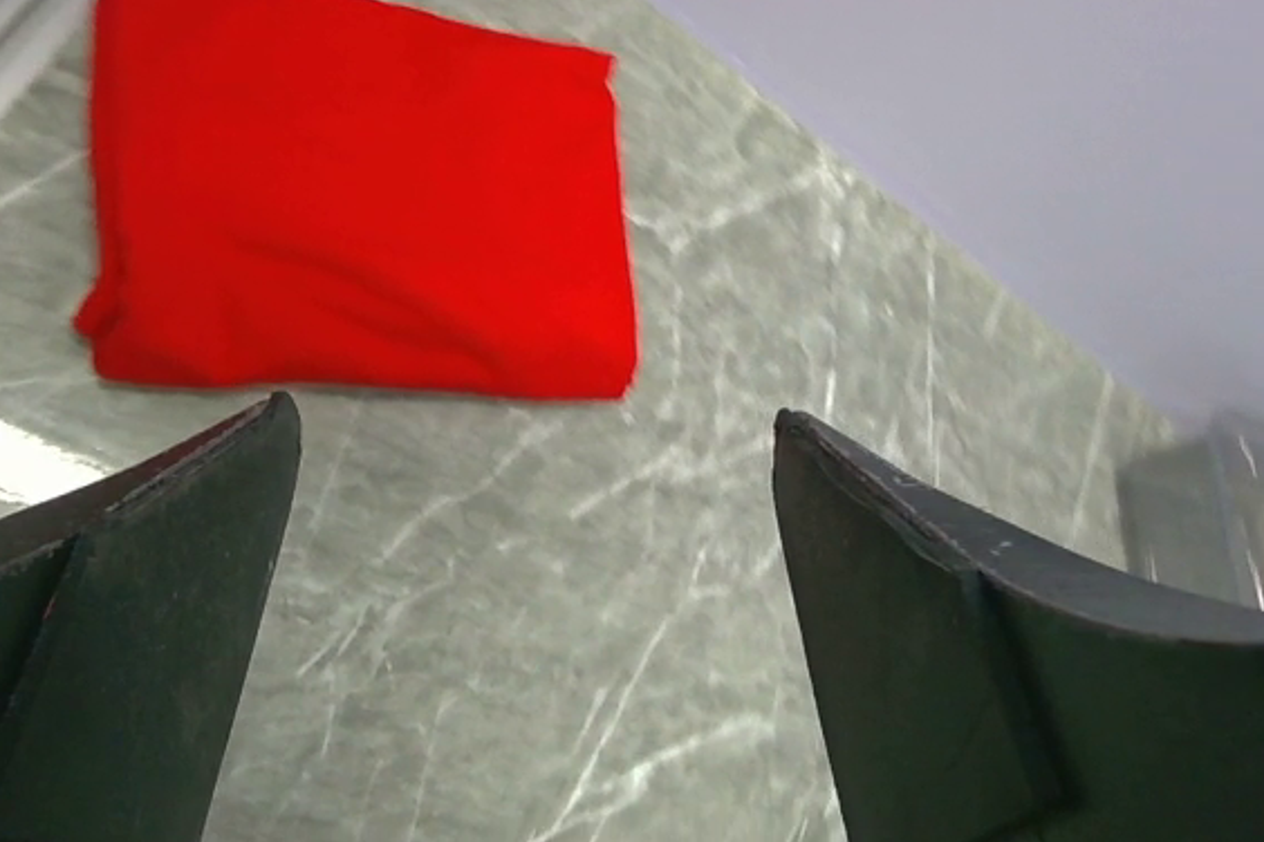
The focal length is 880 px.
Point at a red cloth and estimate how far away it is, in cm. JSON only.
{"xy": [355, 191], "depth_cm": 41.2}
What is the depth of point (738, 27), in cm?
58.6
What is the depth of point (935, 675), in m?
0.08
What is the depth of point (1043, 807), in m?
0.07
